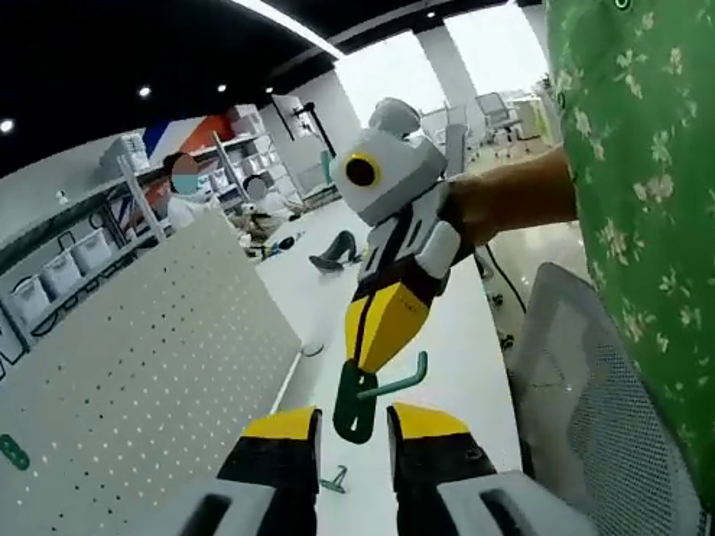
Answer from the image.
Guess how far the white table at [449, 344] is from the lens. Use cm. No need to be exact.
50 centimetres.
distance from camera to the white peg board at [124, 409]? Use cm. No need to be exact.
27 centimetres.
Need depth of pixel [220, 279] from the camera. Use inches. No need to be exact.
20 inches.
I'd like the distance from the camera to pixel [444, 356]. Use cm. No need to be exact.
48 centimetres.
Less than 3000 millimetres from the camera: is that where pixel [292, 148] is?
No.
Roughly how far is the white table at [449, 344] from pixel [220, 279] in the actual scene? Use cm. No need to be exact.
42 centimetres.
